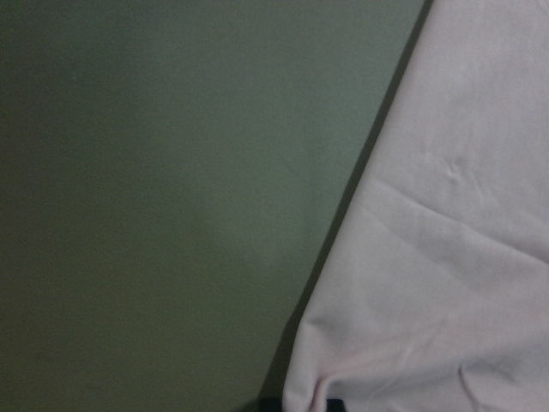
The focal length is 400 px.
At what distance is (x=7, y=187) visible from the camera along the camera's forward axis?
139mm

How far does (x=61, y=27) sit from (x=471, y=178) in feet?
0.57

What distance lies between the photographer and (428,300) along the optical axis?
166 mm

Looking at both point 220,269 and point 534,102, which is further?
point 534,102

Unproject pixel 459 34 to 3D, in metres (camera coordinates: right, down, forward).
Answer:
(0.082, -0.077, 0.176)

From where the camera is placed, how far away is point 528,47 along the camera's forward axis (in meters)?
0.18

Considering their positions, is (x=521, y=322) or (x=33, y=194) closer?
(x=33, y=194)

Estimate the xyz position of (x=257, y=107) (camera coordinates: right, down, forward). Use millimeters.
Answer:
(-7, -40, 158)

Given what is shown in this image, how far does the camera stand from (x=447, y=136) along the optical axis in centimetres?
17.2

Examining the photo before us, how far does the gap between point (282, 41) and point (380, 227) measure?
8.5 centimetres

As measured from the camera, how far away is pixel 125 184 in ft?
0.48

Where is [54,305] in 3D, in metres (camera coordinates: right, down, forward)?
(-0.078, 0.034, 0.140)

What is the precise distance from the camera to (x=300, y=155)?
16.0 centimetres

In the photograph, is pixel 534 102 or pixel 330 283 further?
pixel 534 102

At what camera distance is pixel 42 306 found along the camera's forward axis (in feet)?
0.46

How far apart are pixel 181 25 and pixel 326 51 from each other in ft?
0.19

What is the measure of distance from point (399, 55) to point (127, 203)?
127 mm

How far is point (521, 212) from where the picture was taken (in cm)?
17.7

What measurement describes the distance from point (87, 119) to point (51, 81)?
0.02 meters

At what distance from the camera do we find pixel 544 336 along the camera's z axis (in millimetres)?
173
